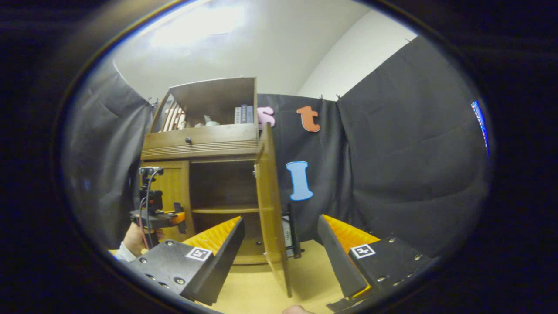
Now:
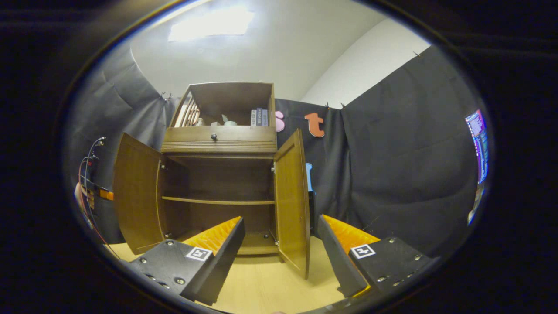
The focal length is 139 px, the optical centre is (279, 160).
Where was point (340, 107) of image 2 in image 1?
[335, 99]
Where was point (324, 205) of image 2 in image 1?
[324, 206]
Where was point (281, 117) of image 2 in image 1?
[271, 113]
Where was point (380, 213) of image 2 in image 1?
[385, 213]
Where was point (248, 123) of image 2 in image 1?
[232, 122]
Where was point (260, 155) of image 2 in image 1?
[241, 156]
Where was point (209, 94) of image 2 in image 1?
[191, 95]
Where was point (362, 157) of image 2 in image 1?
[362, 152]
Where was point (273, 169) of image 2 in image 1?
[254, 172]
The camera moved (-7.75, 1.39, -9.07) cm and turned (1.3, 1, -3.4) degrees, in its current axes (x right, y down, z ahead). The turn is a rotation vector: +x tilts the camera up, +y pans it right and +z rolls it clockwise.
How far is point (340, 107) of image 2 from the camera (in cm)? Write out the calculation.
In image 1: (335, 99)
Lens distortion: too large to triangulate
Estimated depth: about 147.3 cm
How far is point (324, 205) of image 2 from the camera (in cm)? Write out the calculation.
In image 1: (324, 206)
Lens distortion: too large to triangulate
Estimated depth: about 99.4 cm
